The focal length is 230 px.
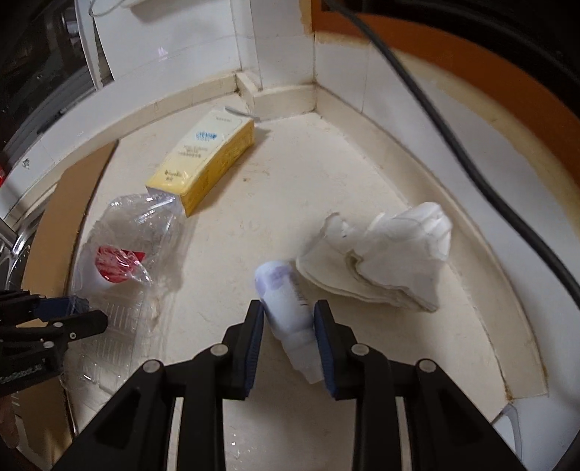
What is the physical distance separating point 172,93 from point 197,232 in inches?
12.48

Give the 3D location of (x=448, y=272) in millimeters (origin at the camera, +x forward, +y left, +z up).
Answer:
(140, -120, -26)

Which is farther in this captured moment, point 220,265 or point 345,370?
point 220,265

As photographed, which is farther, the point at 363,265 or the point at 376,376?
the point at 363,265

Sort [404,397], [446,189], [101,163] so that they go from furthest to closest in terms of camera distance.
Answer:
1. [101,163]
2. [446,189]
3. [404,397]

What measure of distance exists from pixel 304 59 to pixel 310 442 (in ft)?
1.203

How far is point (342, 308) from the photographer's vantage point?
13.5 centimetres

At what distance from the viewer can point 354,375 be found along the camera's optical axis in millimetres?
66

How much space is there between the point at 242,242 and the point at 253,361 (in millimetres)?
101

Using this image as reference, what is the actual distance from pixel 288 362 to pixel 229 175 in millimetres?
172

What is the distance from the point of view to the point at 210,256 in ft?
0.531

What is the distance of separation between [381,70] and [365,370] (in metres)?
0.207

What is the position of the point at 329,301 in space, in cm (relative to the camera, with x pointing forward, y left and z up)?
(13.7, -2.5, -4.1)

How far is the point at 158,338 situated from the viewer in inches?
4.97

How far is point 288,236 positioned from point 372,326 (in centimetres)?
8.6

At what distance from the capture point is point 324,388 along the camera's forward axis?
0.108m

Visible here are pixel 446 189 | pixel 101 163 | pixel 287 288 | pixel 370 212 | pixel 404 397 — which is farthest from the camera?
pixel 101 163

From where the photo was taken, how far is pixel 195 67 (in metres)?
0.293

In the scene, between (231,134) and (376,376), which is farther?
(231,134)

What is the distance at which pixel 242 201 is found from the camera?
0.191 metres

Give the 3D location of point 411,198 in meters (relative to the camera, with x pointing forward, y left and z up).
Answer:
(0.173, -0.103, 0.032)

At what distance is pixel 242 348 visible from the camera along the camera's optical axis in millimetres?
77

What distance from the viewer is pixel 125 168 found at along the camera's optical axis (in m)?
0.248
